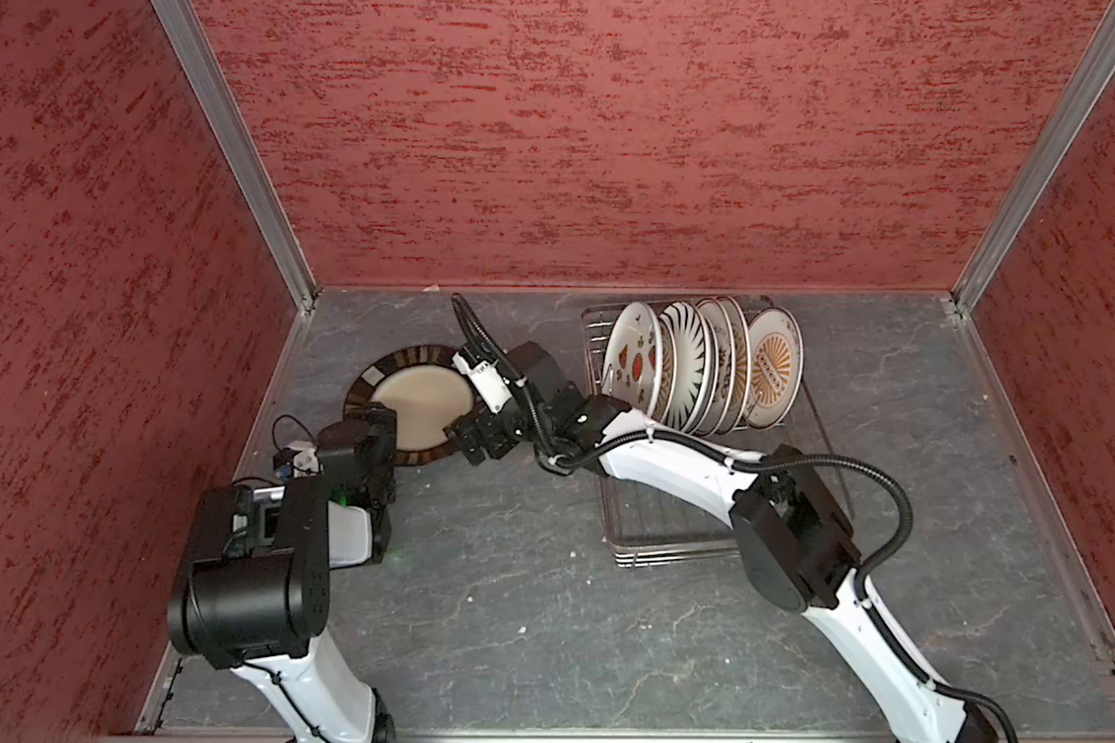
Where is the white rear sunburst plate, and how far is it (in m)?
(777, 355), 1.011 m
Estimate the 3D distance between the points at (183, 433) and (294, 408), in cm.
18.5
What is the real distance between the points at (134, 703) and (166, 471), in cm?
27.6
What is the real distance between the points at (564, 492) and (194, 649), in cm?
55.8
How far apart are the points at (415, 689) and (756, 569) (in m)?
0.453
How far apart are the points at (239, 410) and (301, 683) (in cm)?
64.1
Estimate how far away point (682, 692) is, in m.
0.819
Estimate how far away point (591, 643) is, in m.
0.856
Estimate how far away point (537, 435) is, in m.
0.758
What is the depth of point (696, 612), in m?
0.881
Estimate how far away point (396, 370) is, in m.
1.110
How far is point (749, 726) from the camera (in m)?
0.797
